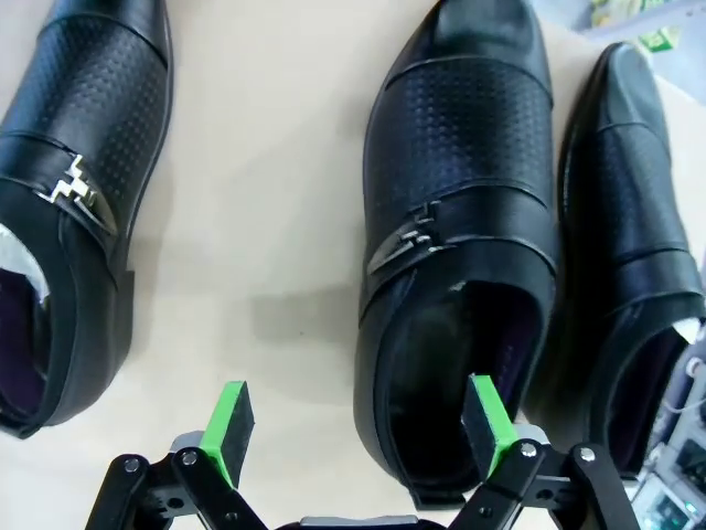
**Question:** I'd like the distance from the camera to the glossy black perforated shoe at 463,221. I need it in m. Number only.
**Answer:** 0.140

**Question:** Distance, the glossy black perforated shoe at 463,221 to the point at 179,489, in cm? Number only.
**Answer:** 12.7

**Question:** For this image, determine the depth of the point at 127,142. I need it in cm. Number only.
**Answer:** 16.1

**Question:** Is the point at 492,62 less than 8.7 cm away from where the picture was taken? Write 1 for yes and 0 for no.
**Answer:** 0

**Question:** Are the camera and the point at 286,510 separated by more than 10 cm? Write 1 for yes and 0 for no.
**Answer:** 1

